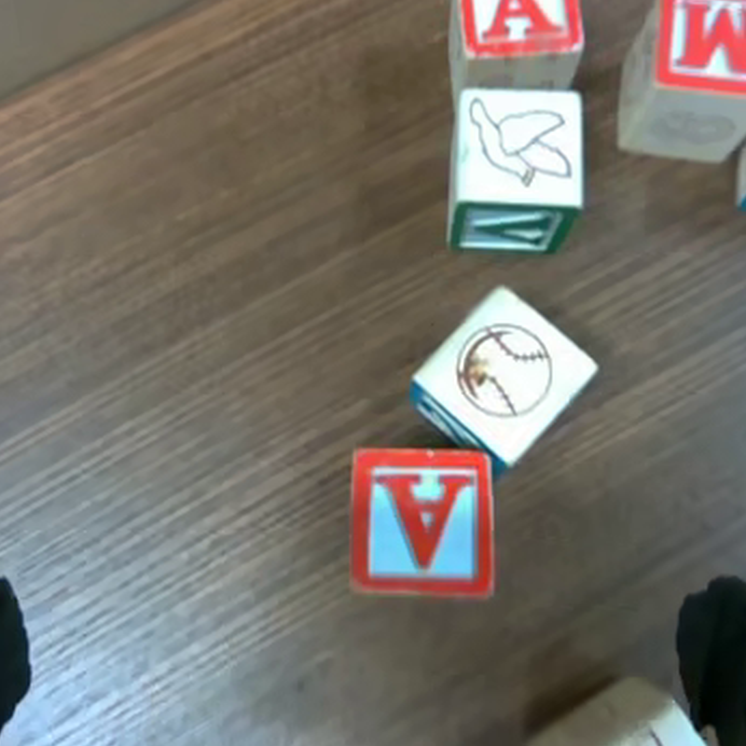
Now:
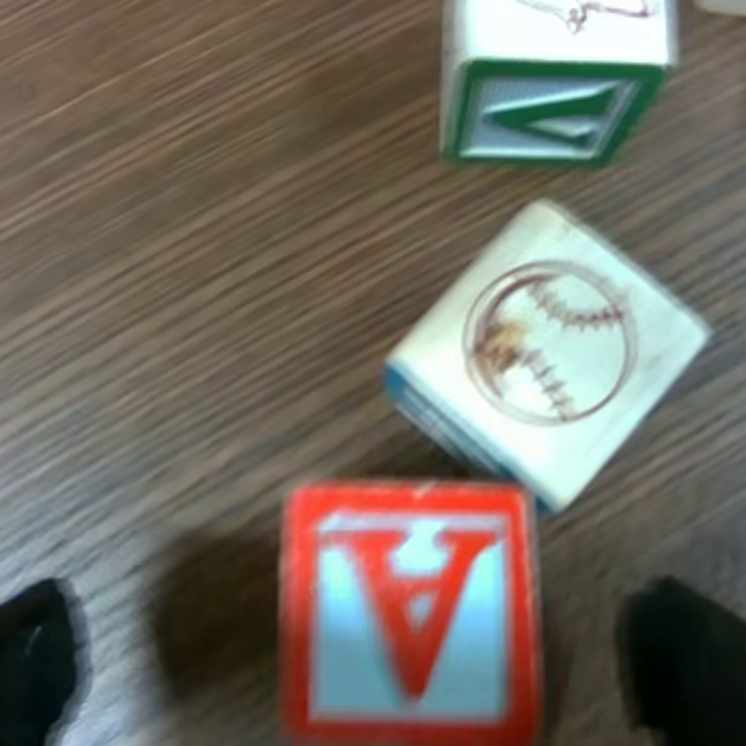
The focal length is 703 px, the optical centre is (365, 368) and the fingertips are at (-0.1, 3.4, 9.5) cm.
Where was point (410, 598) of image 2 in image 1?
[422, 513]
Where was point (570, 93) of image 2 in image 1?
[525, 218]
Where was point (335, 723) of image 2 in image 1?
[382, 579]
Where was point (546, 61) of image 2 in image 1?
[509, 203]
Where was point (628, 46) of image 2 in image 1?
[558, 195]
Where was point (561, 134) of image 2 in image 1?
[523, 237]
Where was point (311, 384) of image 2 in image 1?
[359, 395]
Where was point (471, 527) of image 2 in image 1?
[456, 475]
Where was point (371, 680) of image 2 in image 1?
[401, 557]
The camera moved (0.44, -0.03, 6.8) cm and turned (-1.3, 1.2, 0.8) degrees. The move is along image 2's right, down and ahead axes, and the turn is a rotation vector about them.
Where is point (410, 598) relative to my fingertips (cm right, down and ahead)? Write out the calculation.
In image 1: (422, 513)
Lens distortion: small
Corrected for the turn = (422, 513) rotated by (1.3, -1.2, -0.8) degrees = (409, 496)
Shift in y = 496 − 598 = -102 px
Pixels from centre = 496 − 368 = 128 px
Depth = (focal length × move down − pixels from centre × move ahead) / shift = (703 × (-0.03) − 128 × 6.8) / (-102) = (-21.09 − 870.4) / (-102) = -891.49 / (-102) = 8.7 cm
Right of the camera = (x − centre x) × depth / focal length = (410 − 365) × 8.7 / 703 = 0.6 cm
Down from the camera = (y − centre y) × depth / focal length = (598 − 368) × 8.7 / 703 = 2.8 cm
From the fingertips = (right, down, depth) − fingertips = (0.6, 2.8, 8.7) − (-0.1, 3.4, 9.5) = (0.7, -0.6, -0.8) cm
If I closed now, would that point be between the fingertips? yes
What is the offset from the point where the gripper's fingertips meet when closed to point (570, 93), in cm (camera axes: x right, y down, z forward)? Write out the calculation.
In image 1: (525, 218)
Lens distortion: small
Corrected for the turn = (525, 218) rotated by (1.3, -1.2, -0.8) degrees = (508, 200)
Shift in y = 200 − 93 = 107 px
Pixels from centre = 200 − 368 = -168 px
Depth = (focal length × move down − pixels from centre × move ahead) / shift = (703 × (-0.03) − (-168) × 6.8) / 107 = (-21.09 − (-1142.4)) / 107 = 1121.31 / 107 = 10.5 cm
Right of the camera = (x − centre x) × depth / focal length = (570 − 365) × 10.5 / 703 = 3.1 cm
Down from the camera = (y − centre y) × depth / focal length = (93 − 368) × 10.5 / 703 = -4.1 cm
From the fingertips = (right, down, depth) − fingertips = (3.1, -4.1, 10.5) − (-0.1, 3.4, 9.5) = (3.2, -7.5, 1.0) cm
If I closed now, would that point be between the fingertips? no
